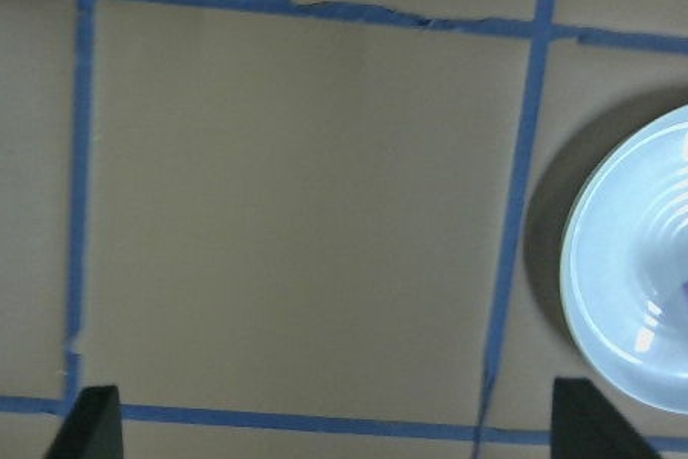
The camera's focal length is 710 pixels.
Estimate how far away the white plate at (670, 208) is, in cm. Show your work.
Physical size ≈ 17.2 cm
Opposite edges: (662, 118), (662, 407)
Size in pixels = 407 − 118 = 289 px
Distance from the camera = focal length × physical size ÷ size in pixels = 710 × 17.2 ÷ 289 = 42.3 cm
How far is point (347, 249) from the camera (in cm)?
40.2
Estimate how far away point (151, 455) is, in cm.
42.3
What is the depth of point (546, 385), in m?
0.42
